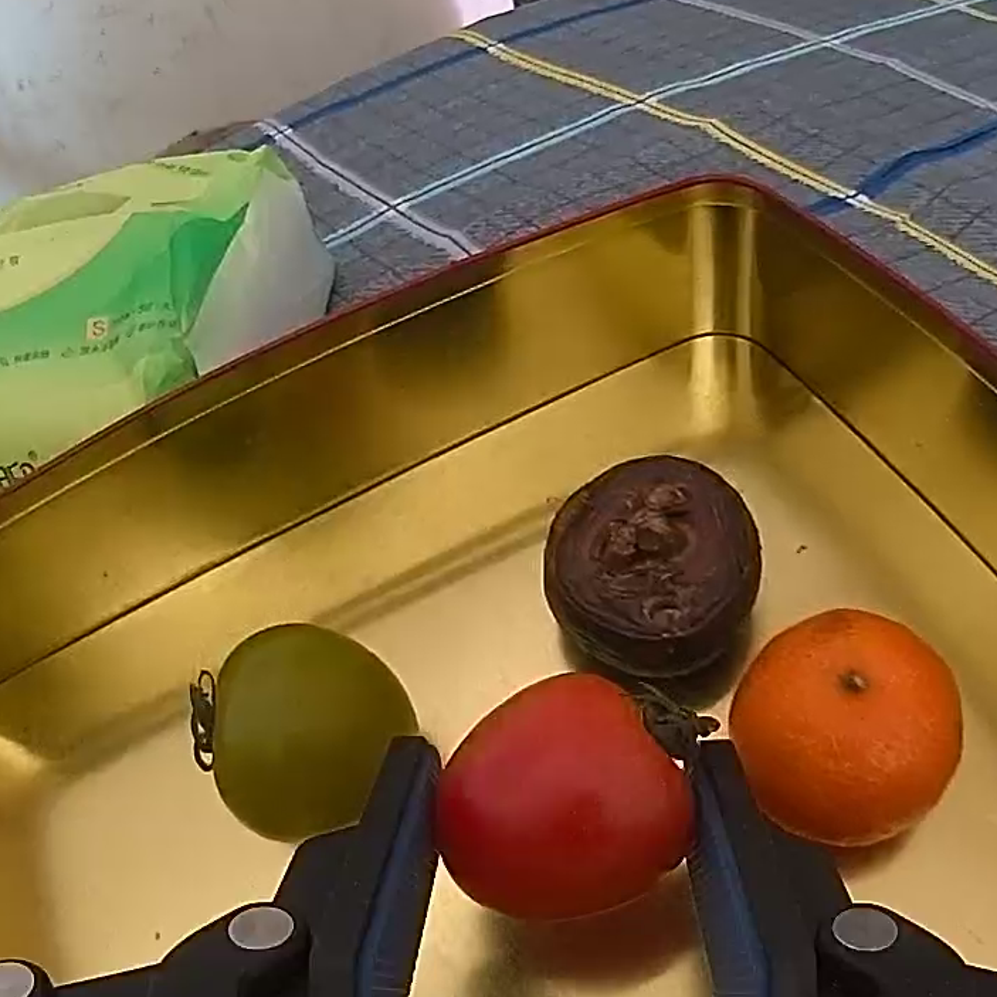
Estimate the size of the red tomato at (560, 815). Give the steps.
Actual size: about 3.0 cm
Endpoints: (490, 714), (621, 903)
Size in pixels = sqrt((621 - 490)^2 + (903 - 714)^2) = 230 px
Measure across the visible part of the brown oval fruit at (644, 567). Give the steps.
Actual size: about 3.9 cm
Endpoints: (545, 567), (760, 567)
Size in pixels = 760 - 545 = 215 px
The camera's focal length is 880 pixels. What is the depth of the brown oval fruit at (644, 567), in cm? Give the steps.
Depth = focal length * actual size / size in pixels = 880 * 3.9 / 215 = 16.0 cm
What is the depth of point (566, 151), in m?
0.29
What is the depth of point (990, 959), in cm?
12.1
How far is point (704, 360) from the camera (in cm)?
20.9
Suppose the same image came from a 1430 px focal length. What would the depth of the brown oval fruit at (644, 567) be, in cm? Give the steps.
Depth = focal length * actual size / size in pixels = 1430 * 3.9 / 215 = 25.9 cm
